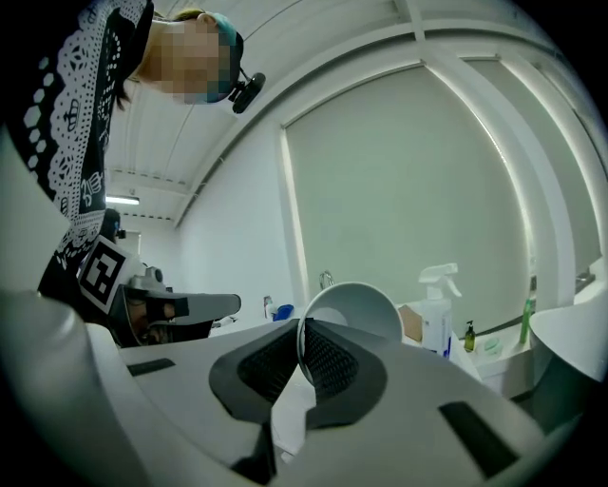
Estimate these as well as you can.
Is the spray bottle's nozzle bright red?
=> No, the spray bottle's nozzle is white.
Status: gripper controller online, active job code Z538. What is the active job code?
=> Z538
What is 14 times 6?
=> 84
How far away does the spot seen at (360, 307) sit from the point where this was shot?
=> 117 millimetres
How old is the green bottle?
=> Can't tell from the photo
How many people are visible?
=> One person
